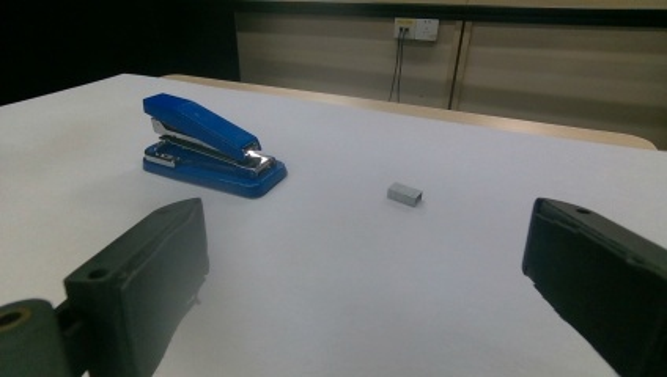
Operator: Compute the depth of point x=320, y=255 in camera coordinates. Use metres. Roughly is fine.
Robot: 0.22 m, roughly.
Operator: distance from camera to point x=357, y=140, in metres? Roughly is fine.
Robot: 0.36 m or so.
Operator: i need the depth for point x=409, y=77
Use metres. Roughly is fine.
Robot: Point x=409, y=77 sits about 1.46 m away.
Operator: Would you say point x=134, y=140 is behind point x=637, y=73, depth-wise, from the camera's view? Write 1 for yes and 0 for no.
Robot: 0
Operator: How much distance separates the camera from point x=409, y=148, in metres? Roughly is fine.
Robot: 0.34 m from the camera.
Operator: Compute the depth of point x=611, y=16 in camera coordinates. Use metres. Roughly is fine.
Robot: Its depth is about 1.14 m.
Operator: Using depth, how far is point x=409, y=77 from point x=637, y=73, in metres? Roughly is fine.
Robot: roughly 0.78 m
